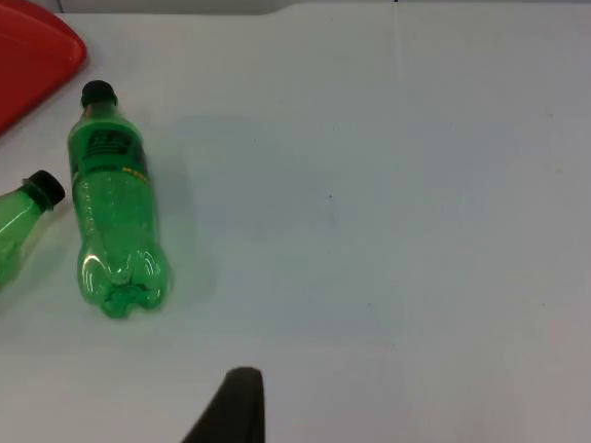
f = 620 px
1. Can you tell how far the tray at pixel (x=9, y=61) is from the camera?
Approximately 659 mm.
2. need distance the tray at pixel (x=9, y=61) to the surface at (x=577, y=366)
It's about 601 mm.
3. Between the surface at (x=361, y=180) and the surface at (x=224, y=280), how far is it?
154 mm or so.
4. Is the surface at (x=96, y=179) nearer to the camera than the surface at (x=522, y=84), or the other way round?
Going with the surface at (x=96, y=179).
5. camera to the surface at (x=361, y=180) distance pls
Somewhere near 544 mm.
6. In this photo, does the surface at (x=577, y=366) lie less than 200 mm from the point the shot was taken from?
no
